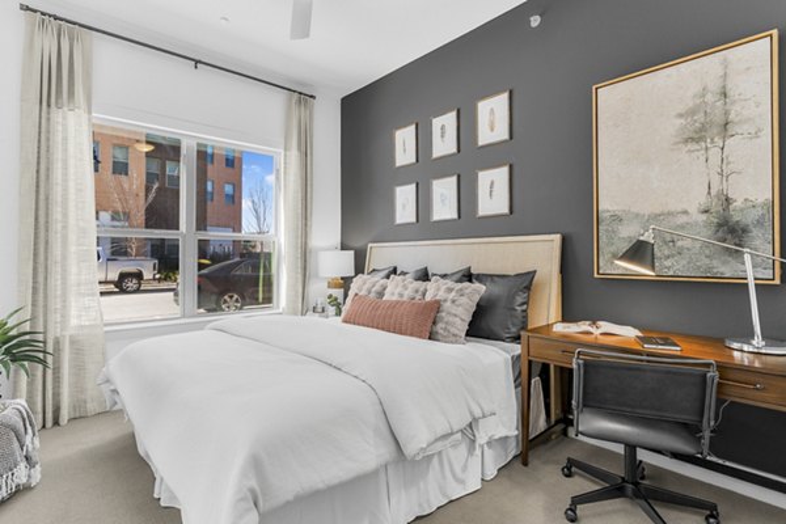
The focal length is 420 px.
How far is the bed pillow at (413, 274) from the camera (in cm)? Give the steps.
Edges: (397, 275), (428, 269)
Physical size ≈ 25.9 cm
Size in the image = √((428 - 397)² + (275 - 269)²) = 32 px
Distance from the camera = focal length × physical size / size in the image = 420 × 25.9 / 32 = 339.9 cm
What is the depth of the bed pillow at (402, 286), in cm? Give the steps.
Edges: (385, 287), (426, 290)
Physical size ≈ 29.2 cm
Size in the image = √((426 - 385)² + (290 - 287)²) = 41 px
Distance from the camera = focal length × physical size / size in the image = 420 × 29.2 / 41 = 299.1 cm
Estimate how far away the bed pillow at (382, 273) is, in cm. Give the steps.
Edges: (367, 275), (397, 270)
Physical size ≈ 27.0 cm
Size in the image = √((397 - 367)² + (275 - 270)²) = 30 px
Distance from the camera = focal length × physical size / size in the image = 420 × 27.0 / 30 = 378.0 cm
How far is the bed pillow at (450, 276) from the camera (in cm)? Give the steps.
Edges: (431, 278), (471, 270)
Physical size ≈ 30.6 cm
Size in the image = √((471 - 431)² + (278 - 270)²) = 41 px
Distance from the camera = focal length × physical size / size in the image = 420 × 30.6 / 41 = 313.5 cm
